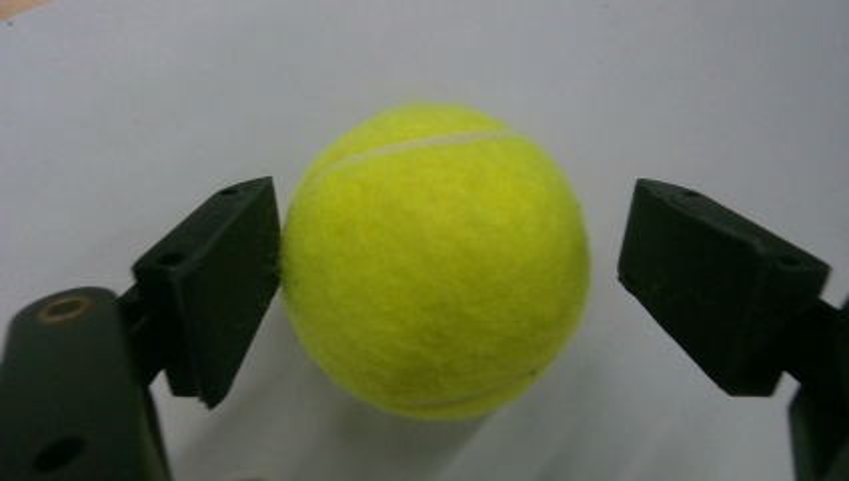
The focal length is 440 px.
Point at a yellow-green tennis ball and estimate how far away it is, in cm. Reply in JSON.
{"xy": [437, 257], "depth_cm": 6.5}
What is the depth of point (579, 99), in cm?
16.0
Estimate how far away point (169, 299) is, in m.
0.063
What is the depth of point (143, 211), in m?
0.124
